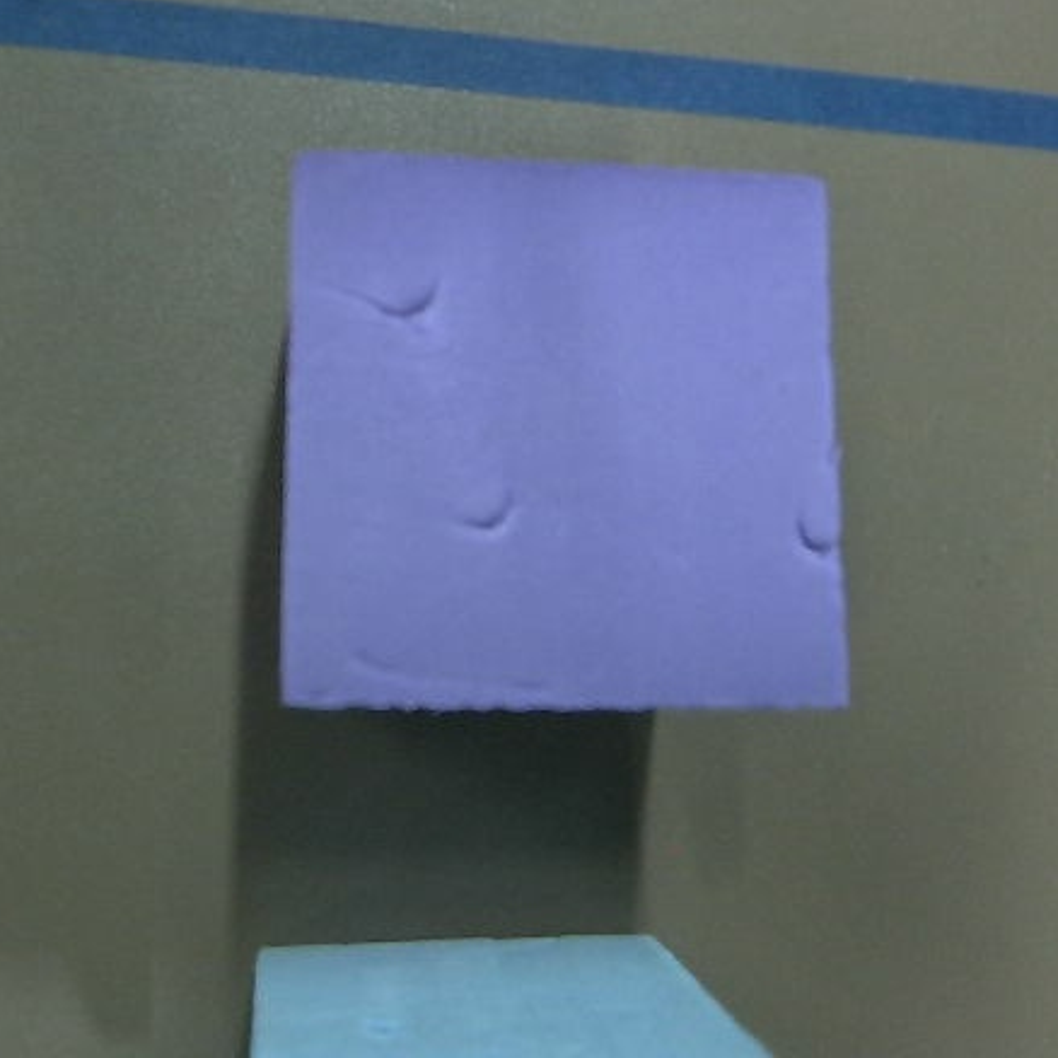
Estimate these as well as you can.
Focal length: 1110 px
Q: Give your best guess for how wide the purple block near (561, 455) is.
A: 6.1 centimeters, roughly.
